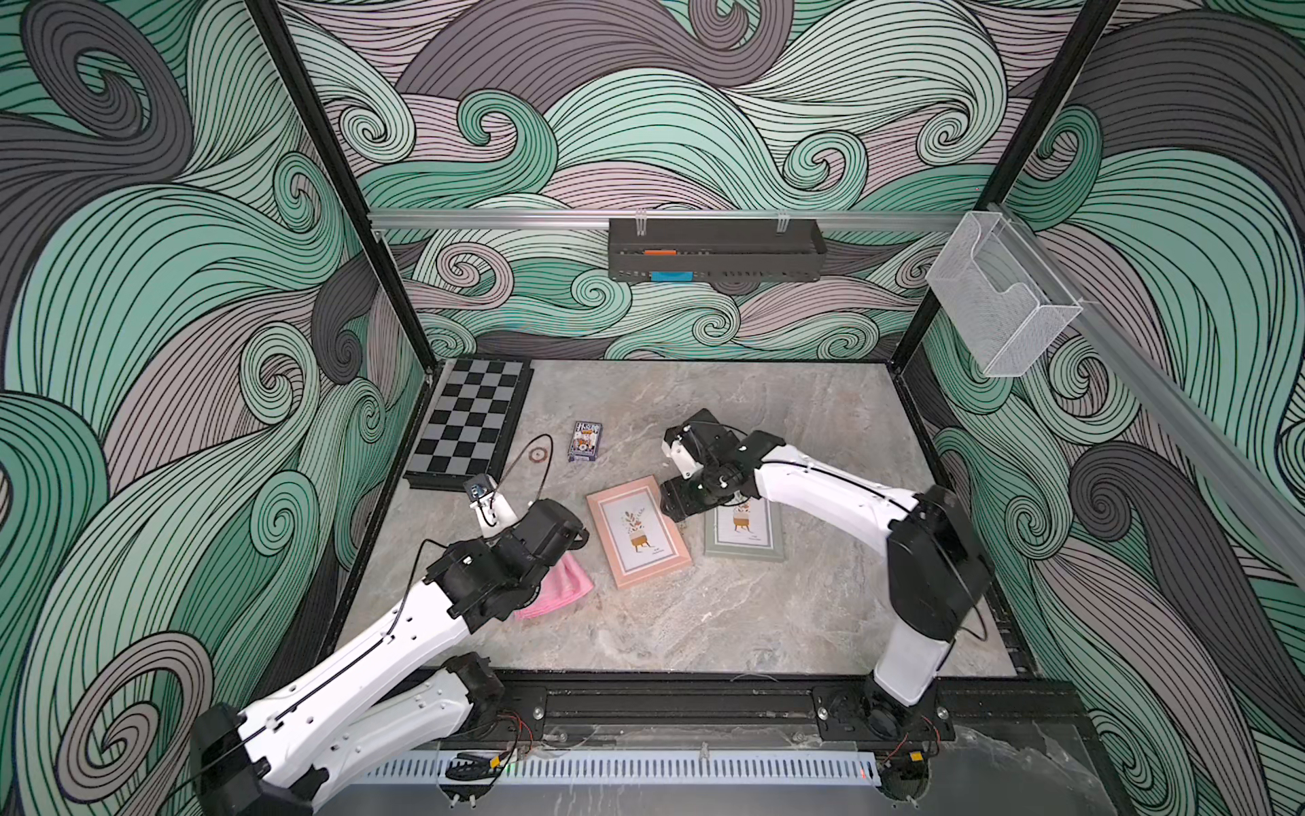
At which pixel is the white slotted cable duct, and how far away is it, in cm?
(409, 770), 70.7 cm
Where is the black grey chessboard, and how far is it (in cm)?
(475, 401), 111.0 cm
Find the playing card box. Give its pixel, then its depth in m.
(584, 447), 1.051 m
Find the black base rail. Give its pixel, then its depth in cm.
(526, 708), 74.6 cm
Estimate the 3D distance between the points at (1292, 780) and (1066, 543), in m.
0.325
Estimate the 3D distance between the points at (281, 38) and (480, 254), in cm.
43.4
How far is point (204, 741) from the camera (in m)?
0.394
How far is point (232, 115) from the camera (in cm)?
68.3
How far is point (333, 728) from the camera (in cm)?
42.7
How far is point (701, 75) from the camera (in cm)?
79.6
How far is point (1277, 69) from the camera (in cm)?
53.3
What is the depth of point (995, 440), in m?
0.948
